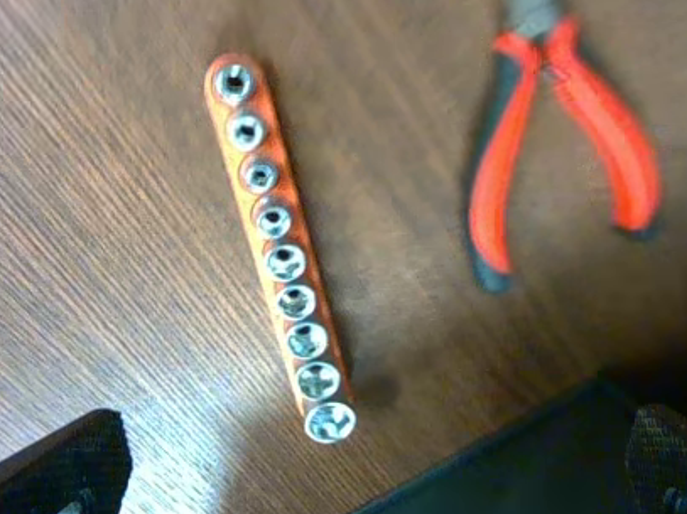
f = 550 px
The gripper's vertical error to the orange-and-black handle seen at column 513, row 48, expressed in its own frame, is 5.3 cm up.
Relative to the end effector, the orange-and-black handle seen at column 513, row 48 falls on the right.
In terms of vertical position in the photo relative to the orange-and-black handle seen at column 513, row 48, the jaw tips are further down.
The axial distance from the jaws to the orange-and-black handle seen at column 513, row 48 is 10.2 cm.
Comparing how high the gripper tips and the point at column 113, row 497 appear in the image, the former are higher.
